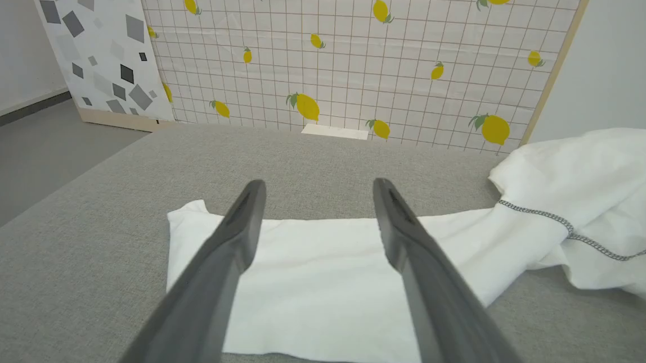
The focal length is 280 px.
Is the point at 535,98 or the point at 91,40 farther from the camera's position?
the point at 91,40

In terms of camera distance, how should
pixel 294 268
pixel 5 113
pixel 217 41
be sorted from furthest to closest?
pixel 5 113
pixel 217 41
pixel 294 268

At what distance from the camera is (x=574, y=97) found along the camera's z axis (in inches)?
34.93

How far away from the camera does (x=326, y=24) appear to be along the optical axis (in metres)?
0.777

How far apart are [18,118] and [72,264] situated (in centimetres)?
171.2

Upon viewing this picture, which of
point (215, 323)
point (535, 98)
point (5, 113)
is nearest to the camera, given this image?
point (215, 323)

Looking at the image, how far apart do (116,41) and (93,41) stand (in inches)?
4.45

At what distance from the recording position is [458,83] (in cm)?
79.3

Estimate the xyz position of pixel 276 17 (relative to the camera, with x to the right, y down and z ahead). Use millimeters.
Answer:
(-141, -494, 791)

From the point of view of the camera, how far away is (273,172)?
341mm

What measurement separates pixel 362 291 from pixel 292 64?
31.88 inches

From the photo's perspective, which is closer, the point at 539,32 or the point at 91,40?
the point at 539,32

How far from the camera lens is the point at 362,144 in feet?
1.359

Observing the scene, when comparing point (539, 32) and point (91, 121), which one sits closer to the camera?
point (539, 32)

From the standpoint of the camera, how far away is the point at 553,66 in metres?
0.714

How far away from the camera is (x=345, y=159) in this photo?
37.2cm

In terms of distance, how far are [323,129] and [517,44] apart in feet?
1.920

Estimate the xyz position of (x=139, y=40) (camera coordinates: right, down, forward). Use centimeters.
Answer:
(-65.7, -50.8, 91.5)

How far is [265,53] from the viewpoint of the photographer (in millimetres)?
861

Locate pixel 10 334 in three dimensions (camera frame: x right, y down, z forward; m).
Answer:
(-0.231, 0.115, 0.181)

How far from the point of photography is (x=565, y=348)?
0.608 ft

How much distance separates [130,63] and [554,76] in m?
1.387

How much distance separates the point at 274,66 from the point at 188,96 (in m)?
0.392
